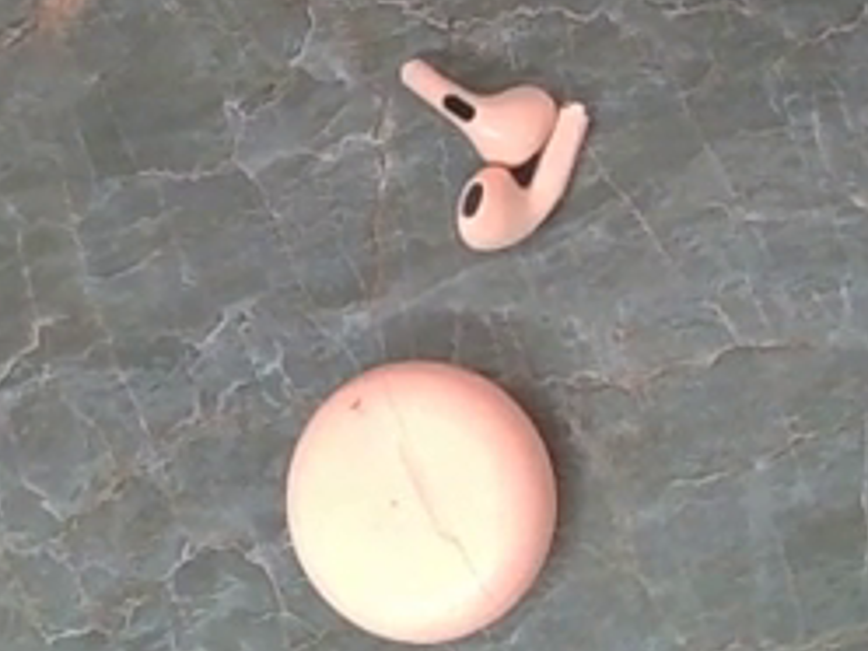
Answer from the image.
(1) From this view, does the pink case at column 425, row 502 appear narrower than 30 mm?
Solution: no
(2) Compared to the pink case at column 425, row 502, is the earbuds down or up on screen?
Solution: up
